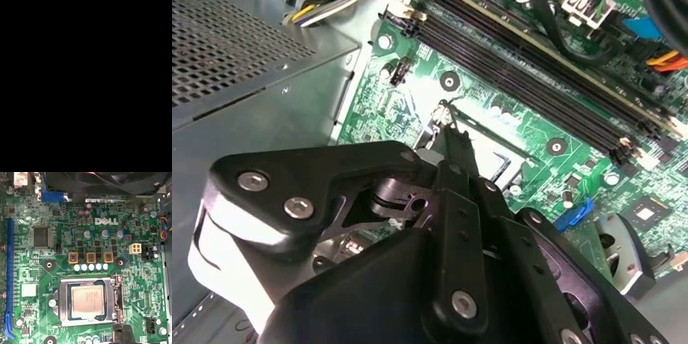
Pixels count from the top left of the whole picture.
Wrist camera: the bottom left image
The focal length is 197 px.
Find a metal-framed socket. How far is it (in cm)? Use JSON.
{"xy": [63, 319], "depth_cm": 19.4}
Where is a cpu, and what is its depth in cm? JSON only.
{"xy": [88, 301], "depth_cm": 19.8}
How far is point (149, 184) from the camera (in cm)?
16.3
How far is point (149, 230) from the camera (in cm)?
23.0
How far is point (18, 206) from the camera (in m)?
0.202
